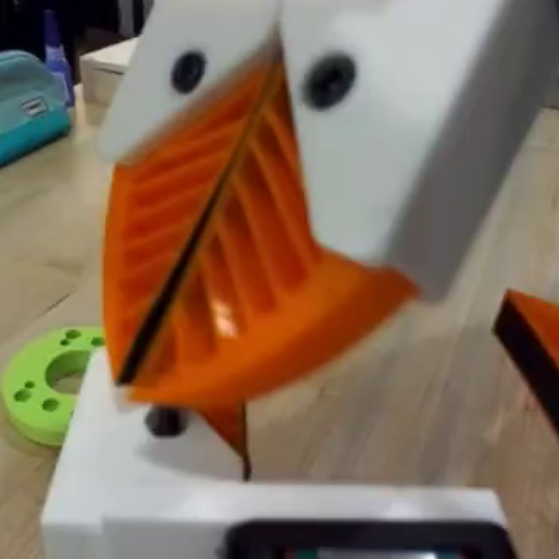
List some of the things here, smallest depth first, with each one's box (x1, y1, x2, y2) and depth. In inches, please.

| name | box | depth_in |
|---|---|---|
| lime green plastic ring | [0, 328, 104, 447] | 13.0 |
| purple bottle | [43, 9, 75, 107] | 28.4 |

